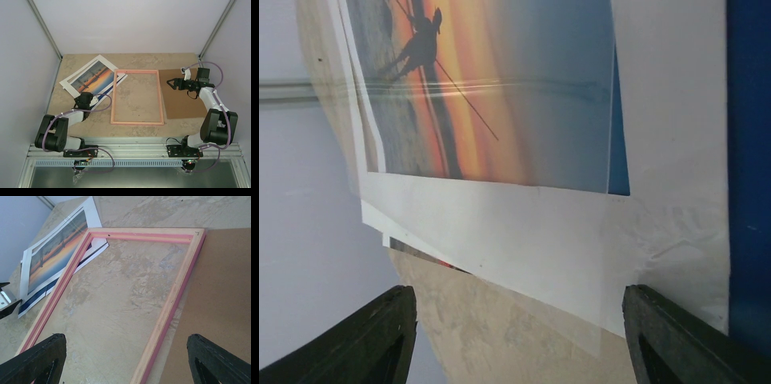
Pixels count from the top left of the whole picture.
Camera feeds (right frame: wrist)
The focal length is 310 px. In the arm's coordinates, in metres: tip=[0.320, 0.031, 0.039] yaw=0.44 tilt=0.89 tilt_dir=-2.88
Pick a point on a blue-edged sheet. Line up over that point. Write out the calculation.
Blue-edged sheet: pixel (746, 160)
Going straight down, the gripper lands at: (576, 273)
Gap right in the picture ≈ 0.043 m
Gap up in the picture ≈ 0.047 m
Picture right, in the arm's axes = (cos(yaw), sin(yaw)) = (cos(0.44), sin(0.44)) = (0.905, 0.426)
Picture up, in the arm's axes = (-sin(yaw), cos(yaw)) = (-0.426, 0.905)
Move = gap right × picture right + gap up × picture up = 0.043 × (0.905, 0.426) + 0.047 × (-0.426, 0.905) = (0.019, 0.061) m
Target = tip + move = (0.320, 0.031) + (0.019, 0.061) = (0.339, 0.092) m
Length of the move = √(0.019² + 0.061²) = 0.064 m
Already lined up (within 0.02 m)? 0.064 ≥ 0.02, so no
